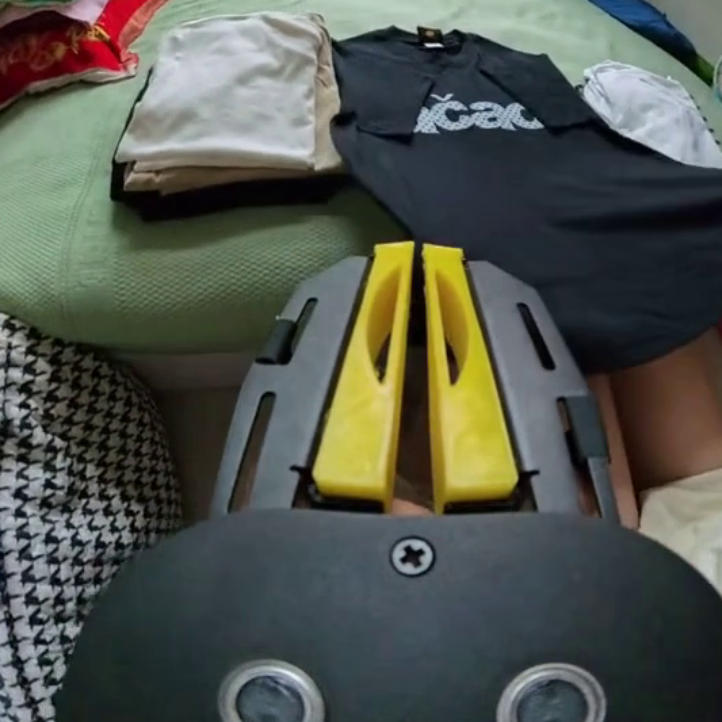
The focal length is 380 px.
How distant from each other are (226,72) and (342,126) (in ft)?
0.601

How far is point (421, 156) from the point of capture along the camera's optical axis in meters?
0.491

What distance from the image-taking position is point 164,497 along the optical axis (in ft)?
2.101

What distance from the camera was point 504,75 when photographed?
1.905 ft

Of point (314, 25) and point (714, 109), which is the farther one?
point (714, 109)

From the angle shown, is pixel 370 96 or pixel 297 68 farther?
pixel 370 96

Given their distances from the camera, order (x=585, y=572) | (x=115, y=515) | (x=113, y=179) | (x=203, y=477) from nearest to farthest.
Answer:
(x=585, y=572)
(x=113, y=179)
(x=115, y=515)
(x=203, y=477)

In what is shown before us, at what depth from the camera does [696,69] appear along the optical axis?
76.4 cm

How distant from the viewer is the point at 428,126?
1.705ft

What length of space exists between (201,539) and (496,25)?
1.152 m

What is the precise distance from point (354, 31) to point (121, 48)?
21.34 inches

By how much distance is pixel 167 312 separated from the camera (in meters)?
0.436

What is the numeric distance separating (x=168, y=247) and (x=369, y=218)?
26.1cm

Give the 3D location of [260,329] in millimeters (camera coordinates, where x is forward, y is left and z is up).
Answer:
(472, 125, 35)

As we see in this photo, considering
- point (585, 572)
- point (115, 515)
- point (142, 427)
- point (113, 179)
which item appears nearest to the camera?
point (585, 572)

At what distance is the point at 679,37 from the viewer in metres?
0.724

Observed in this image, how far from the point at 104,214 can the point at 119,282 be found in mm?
110

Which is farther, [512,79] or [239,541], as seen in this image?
[512,79]

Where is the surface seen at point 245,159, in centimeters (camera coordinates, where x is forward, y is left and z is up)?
(40.7, 14.7, 23.3)

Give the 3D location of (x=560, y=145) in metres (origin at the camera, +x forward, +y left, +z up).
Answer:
(0.506, -0.331, 0.349)

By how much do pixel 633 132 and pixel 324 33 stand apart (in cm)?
60.1

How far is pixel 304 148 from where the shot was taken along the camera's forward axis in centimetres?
43.4

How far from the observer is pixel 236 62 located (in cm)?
41.2
